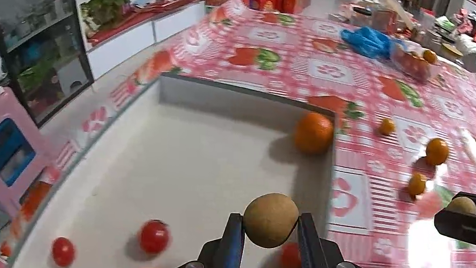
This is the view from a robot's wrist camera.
Using a heat-style depth colormap where near is light and far is dark, would the tan round fruit at pixel (271, 221) or the large orange at pixel (313, 132) be the darker patch? Answer the large orange at pixel (313, 132) or the tan round fruit at pixel (271, 221).
Answer:
the large orange
With a gradient filter shading the upper part of the frame, which of the large orange at pixel (313, 132) or the tan round fruit at pixel (271, 221) receives heavier shading?
Answer:
the large orange
If a banner gradually covered the image from the top down, which of the large orange at pixel (313, 132) or the tan round fruit at pixel (271, 221) would be hidden first?
Answer:
the large orange
Does the large orange at pixel (313, 132) fail to be nearer the camera than the tan round fruit at pixel (271, 221)?
Answer:
yes
